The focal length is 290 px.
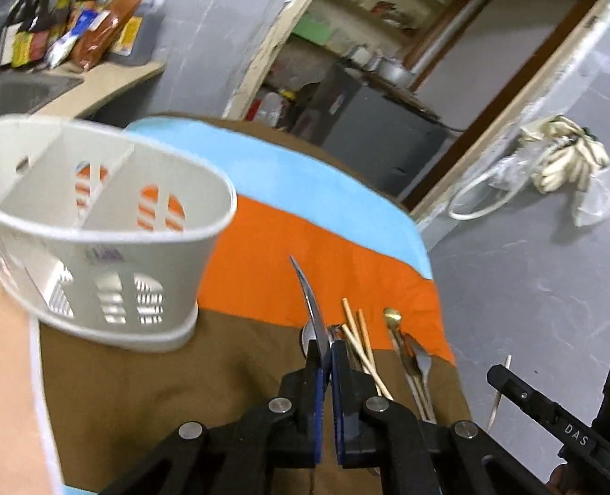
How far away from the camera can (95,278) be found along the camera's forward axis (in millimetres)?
102

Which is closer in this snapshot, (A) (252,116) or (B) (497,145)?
(B) (497,145)

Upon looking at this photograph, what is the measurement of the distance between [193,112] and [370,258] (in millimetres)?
608

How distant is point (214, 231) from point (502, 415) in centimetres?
84.1

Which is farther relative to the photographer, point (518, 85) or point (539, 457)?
point (518, 85)

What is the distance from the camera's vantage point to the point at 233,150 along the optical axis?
37.7 centimetres

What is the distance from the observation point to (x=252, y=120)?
1495 millimetres

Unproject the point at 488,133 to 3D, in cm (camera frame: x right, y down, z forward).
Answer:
(58.8, -39.2, 75.2)

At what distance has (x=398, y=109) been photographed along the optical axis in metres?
1.023

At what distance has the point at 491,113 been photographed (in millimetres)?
748

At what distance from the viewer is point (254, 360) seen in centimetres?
21.3

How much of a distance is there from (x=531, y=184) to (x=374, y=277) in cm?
73.1

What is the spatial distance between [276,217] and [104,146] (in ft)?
0.729

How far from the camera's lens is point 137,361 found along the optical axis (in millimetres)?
167

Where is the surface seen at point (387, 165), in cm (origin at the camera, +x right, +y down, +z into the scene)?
(36.3, -37.8, 122.7)

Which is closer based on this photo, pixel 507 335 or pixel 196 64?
pixel 196 64

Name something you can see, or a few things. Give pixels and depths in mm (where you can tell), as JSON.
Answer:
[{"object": "large steel spoon", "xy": [307, 297]}, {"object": "white utensil holder", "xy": [96, 229]}, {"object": "grey floor", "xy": [563, 299], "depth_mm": 509}]

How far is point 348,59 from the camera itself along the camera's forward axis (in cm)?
154.7
